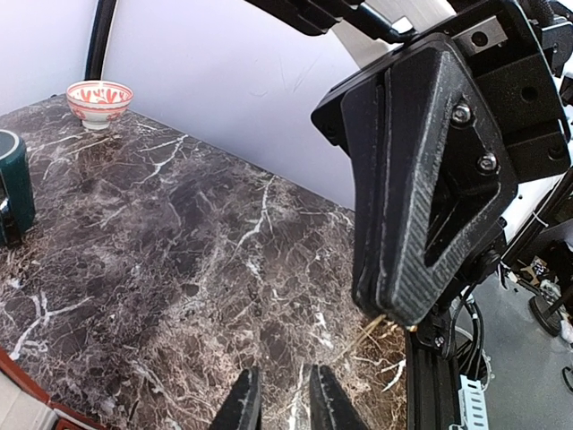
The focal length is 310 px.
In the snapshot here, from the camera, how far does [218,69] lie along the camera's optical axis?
525mm

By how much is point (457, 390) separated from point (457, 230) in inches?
12.38

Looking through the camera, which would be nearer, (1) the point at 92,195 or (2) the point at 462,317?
(1) the point at 92,195

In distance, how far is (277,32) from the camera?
46.7 centimetres

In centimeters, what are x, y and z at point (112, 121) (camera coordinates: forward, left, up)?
(46.6, 29.0, 16.5)

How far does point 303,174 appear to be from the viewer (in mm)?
586

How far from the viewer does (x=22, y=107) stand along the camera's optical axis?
401 millimetres

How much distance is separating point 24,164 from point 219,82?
401mm

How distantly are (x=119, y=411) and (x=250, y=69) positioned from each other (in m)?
0.534

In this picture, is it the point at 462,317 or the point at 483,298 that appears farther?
the point at 483,298

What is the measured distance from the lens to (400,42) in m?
0.103

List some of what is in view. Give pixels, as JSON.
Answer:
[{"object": "thin golden strand", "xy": [376, 320]}]

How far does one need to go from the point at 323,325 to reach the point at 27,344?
274 millimetres

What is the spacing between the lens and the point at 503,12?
6.7 centimetres

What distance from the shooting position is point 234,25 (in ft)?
1.565

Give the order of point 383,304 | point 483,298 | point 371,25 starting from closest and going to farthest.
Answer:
point 383,304, point 371,25, point 483,298

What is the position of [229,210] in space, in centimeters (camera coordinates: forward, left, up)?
(39.4, 6.3, 0.8)

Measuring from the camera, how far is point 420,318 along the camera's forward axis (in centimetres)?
7.0
